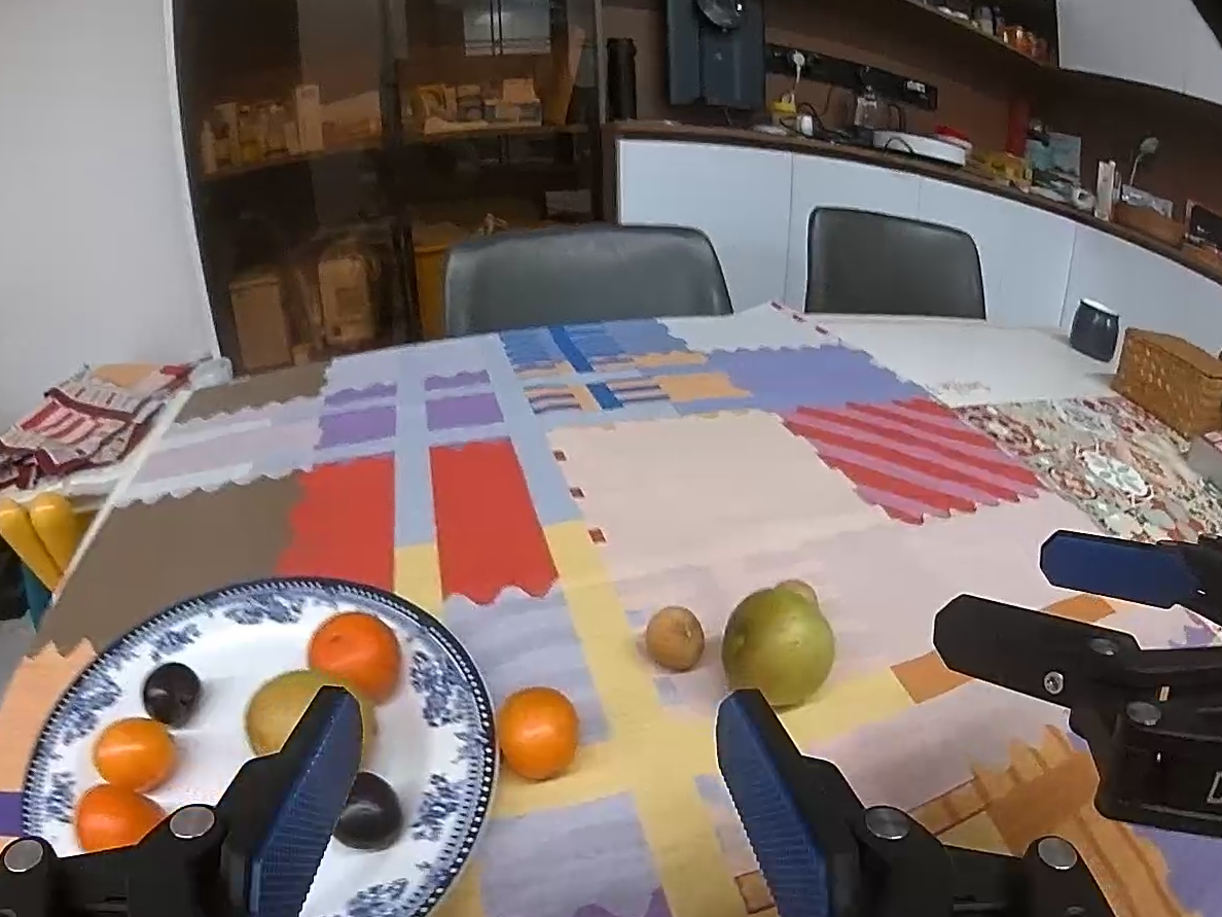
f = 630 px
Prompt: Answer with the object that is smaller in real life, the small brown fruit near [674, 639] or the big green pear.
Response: the small brown fruit

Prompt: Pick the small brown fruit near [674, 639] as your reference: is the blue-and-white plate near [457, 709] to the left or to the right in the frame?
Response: left

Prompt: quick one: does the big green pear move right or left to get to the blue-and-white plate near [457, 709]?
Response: left

